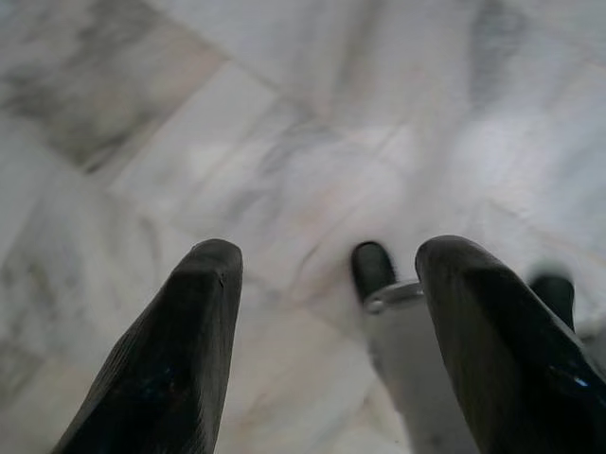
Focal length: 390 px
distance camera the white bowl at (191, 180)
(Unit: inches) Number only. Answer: white bowl not found
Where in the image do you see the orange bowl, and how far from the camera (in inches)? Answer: not in the image
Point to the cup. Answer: not found
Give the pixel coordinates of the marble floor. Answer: (284, 122)
